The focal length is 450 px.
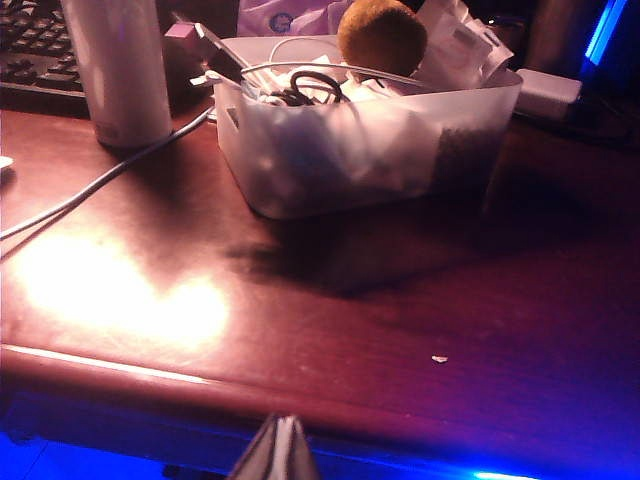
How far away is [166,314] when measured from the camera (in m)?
0.252

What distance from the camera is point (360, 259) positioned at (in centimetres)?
30.1

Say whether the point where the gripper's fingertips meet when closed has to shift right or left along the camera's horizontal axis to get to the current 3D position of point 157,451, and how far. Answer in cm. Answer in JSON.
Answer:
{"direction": "left", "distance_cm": 7.4}

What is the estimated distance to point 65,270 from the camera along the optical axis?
0.274 meters

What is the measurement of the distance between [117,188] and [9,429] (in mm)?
178

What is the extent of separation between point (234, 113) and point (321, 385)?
20.3 centimetres

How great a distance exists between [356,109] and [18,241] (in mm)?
232

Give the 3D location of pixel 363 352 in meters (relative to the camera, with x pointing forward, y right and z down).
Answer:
(0.241, 0.019, 0.059)

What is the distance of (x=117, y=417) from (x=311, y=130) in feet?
0.634

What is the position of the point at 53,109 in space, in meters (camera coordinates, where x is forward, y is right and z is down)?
(0.436, -0.263, -0.126)

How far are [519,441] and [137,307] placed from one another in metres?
0.206

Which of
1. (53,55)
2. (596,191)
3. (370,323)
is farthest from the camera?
(53,55)

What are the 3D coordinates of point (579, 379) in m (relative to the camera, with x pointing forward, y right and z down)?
(0.237, 0.130, 0.072)

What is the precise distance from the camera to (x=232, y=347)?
23.8cm

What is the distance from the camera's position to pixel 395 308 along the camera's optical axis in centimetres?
26.8

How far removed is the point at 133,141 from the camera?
0.389 meters

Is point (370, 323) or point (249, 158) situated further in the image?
point (249, 158)

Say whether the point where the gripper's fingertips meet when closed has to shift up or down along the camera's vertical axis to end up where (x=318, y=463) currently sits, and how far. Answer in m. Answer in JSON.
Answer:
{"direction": "down", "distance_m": 0.065}

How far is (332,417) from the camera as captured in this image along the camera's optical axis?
0.689ft

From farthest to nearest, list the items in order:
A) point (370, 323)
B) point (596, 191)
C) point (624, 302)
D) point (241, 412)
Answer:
point (596, 191) > point (624, 302) > point (370, 323) > point (241, 412)

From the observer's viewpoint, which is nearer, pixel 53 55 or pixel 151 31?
pixel 151 31

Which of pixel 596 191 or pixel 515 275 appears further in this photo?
pixel 596 191

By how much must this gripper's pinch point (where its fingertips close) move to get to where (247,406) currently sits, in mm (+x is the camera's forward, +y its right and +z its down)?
(116, -28, 39)

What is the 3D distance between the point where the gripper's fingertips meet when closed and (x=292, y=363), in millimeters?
140

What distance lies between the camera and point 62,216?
1.031 ft

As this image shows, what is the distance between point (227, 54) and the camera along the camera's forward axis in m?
0.291

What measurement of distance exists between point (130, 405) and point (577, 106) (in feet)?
1.702
